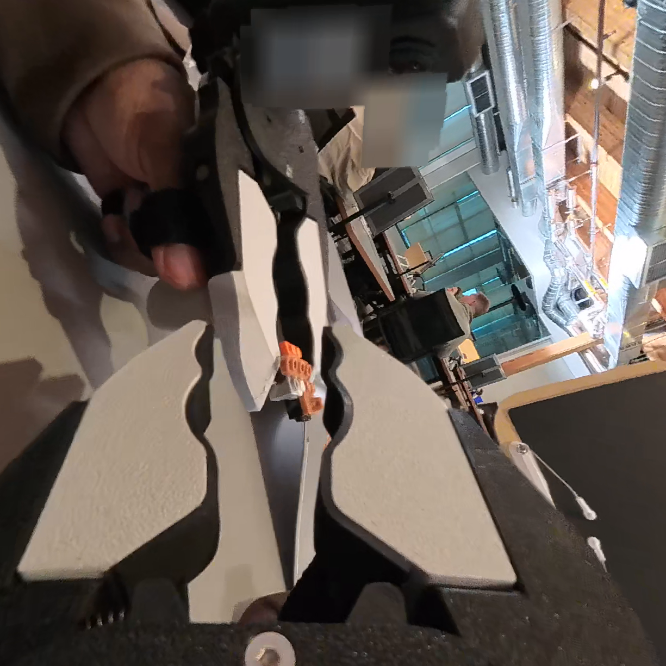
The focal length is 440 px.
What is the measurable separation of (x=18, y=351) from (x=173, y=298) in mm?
65

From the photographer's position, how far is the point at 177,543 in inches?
2.52

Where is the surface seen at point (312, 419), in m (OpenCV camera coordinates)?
(-0.019, 0.062, 0.310)

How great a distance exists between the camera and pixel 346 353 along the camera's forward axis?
11.4cm

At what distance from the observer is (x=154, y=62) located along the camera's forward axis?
0.630ft

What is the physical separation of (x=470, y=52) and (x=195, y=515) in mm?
185

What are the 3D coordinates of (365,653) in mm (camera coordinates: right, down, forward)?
(3, 37, 50)

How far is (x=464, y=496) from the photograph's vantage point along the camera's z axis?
0.078 m

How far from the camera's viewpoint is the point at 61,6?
0.590 feet

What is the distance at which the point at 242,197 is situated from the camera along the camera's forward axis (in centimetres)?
16.6

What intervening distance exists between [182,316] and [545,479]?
1.644 ft

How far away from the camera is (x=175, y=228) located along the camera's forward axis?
16.3 centimetres

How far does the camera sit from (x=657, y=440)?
0.554m

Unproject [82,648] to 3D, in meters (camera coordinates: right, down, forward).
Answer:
(-0.029, 0.036, 0.045)

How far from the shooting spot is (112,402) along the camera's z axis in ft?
0.283
